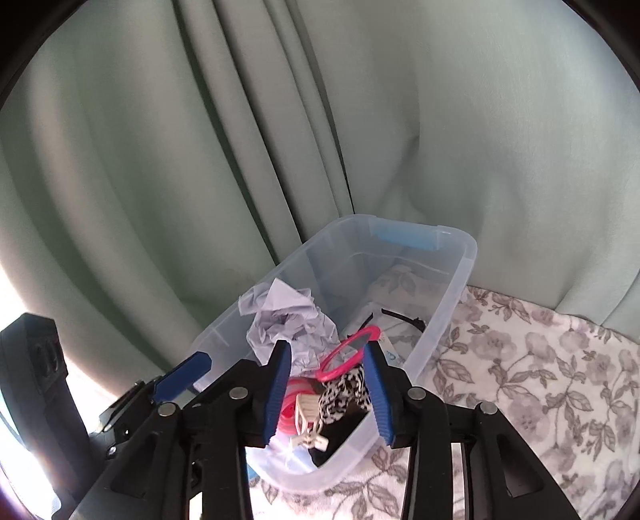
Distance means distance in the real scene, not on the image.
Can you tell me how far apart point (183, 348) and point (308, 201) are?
0.255m

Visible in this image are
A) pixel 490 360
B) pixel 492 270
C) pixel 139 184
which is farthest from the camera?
pixel 492 270

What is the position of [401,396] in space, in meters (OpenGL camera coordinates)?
(0.027, -0.040, -0.075)

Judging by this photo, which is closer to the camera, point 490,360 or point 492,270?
point 490,360

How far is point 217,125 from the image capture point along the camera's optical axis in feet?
0.797

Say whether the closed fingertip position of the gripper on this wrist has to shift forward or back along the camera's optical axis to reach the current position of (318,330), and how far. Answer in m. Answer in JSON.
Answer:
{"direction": "forward", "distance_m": 0.118}

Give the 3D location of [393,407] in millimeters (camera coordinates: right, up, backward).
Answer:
(23, -41, -70)

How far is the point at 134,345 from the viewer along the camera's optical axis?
192 mm

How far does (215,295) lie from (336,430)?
22.7 cm

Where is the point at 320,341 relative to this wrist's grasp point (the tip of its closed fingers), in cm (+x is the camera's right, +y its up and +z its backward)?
(-0.3, -2.7, -12.0)

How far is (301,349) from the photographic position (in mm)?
229

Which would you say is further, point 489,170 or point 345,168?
point 345,168

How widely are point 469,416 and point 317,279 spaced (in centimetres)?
29.8

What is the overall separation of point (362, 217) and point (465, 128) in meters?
0.191

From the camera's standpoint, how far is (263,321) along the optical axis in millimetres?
238

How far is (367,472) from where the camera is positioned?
221 mm

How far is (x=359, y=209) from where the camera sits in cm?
39.7

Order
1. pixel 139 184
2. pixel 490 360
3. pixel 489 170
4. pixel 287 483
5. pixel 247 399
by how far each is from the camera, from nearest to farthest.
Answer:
pixel 247 399, pixel 287 483, pixel 139 184, pixel 489 170, pixel 490 360

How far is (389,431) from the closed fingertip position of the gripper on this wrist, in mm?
70

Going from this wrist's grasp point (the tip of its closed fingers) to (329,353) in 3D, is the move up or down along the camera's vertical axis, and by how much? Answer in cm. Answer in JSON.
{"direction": "down", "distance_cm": 3.9}

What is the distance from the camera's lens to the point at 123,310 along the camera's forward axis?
0.584 feet

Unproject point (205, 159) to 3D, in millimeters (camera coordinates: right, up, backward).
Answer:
(-132, 137, -231)

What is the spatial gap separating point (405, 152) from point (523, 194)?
17.3 cm

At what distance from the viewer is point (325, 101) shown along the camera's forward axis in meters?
0.285

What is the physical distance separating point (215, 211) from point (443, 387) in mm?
364

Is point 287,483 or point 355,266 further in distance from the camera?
point 355,266

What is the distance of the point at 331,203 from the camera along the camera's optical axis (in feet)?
1.169
